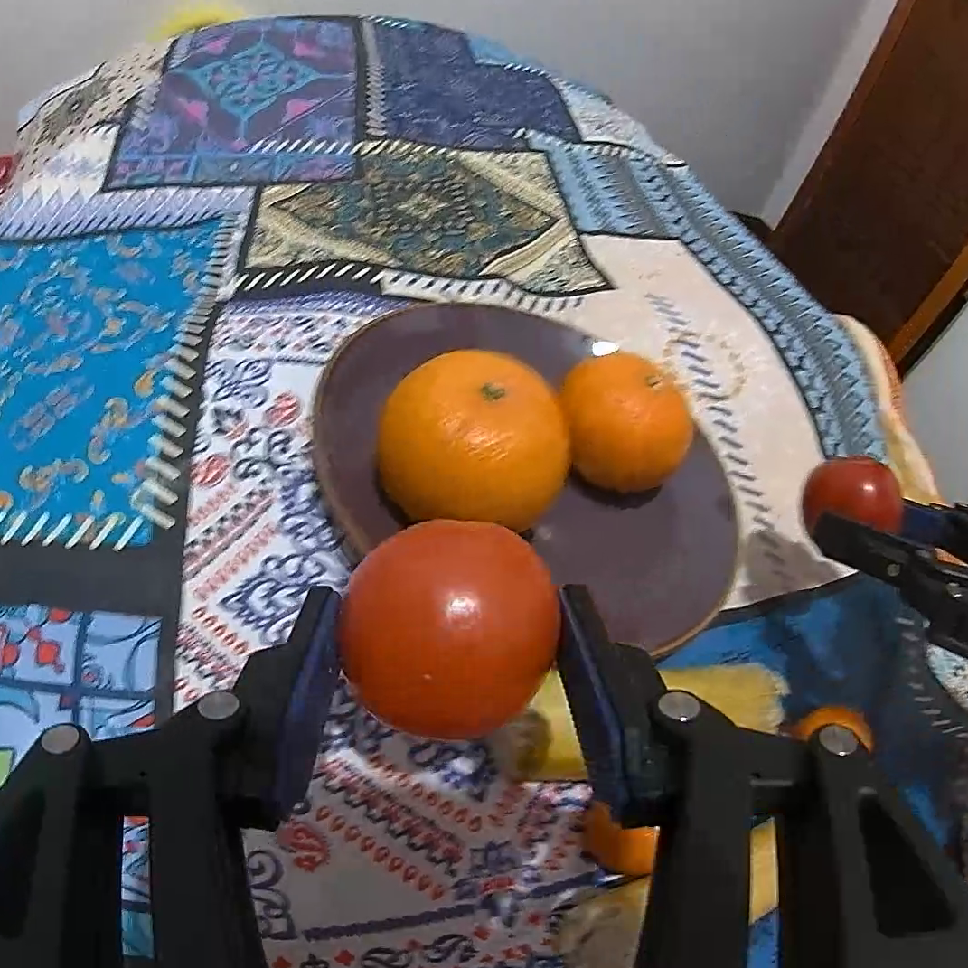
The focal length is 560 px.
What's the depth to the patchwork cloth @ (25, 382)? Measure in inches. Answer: 7.8 in
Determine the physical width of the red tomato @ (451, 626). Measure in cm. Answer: 4.3 cm
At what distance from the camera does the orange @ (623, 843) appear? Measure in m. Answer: 0.128 m
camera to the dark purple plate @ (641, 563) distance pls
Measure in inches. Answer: 8.6 in
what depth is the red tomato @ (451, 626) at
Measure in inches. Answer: 3.6 in
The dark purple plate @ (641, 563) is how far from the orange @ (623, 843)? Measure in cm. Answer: 11.7 cm
